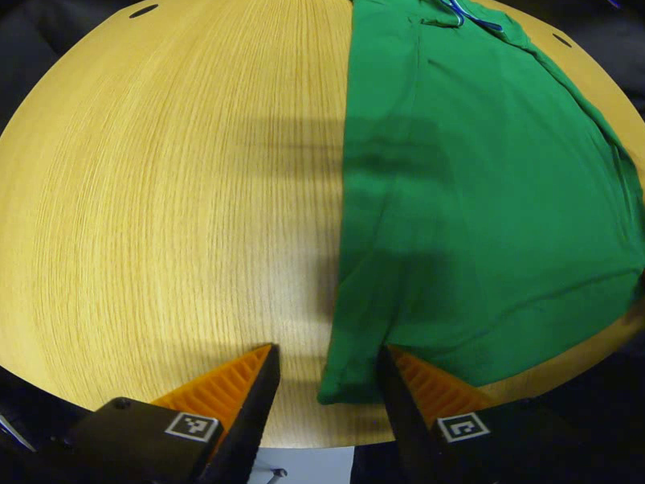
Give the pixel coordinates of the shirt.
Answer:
[475,205]

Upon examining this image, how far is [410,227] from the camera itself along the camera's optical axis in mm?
130

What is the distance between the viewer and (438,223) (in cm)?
12.9

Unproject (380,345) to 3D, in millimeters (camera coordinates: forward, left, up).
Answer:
(125, -30, -63)

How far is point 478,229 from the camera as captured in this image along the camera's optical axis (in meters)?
0.13

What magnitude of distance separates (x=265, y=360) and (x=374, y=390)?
0.07 meters

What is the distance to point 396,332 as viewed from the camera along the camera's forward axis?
125mm

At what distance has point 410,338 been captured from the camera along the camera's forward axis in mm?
124

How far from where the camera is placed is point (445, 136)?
0.13 meters

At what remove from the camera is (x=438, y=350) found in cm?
12.4

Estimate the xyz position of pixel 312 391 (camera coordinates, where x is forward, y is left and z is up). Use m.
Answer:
(0.123, 0.008, -0.097)

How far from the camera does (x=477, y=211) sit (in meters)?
0.13
